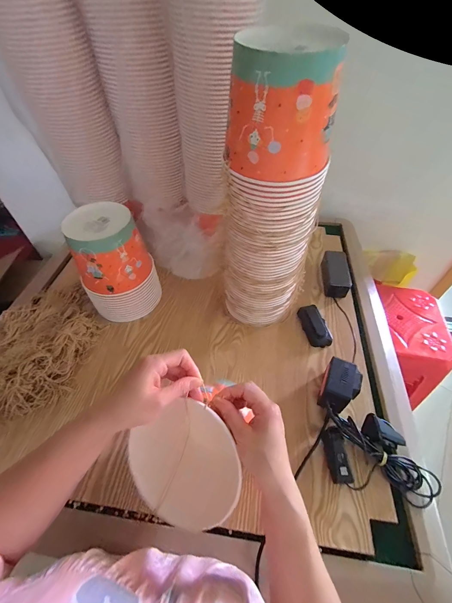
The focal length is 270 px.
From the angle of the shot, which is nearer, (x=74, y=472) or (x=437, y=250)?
(x=74, y=472)

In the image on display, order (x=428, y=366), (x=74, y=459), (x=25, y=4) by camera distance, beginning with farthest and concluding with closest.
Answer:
(x=428, y=366) > (x=25, y=4) > (x=74, y=459)

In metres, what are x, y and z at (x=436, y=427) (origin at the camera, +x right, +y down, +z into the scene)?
(0.942, 0.564, 1.193)

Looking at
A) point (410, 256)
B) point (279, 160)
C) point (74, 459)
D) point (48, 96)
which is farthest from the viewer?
point (410, 256)

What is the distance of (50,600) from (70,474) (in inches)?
3.74

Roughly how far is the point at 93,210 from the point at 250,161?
347mm

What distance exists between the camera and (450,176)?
915mm

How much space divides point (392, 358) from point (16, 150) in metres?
1.722

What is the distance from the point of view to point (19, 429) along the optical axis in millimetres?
500

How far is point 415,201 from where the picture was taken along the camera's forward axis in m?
1.001

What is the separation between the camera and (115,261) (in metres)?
0.521

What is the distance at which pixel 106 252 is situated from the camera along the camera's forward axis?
0.504 m

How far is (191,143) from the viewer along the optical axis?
60.9cm

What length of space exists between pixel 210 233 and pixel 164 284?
185 mm

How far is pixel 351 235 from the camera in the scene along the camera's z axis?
0.881 metres

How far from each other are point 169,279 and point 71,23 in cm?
52.2

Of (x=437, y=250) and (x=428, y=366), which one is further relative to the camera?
(x=437, y=250)

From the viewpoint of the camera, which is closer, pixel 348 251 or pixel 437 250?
pixel 348 251

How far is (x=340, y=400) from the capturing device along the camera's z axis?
466 mm

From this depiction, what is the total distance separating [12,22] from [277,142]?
516 millimetres

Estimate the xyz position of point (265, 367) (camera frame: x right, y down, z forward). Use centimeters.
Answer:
(8.3, 14.0, 56.3)

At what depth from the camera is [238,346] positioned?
60.1 centimetres

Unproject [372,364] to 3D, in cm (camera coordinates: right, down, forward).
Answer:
(31.7, 13.6, 57.6)
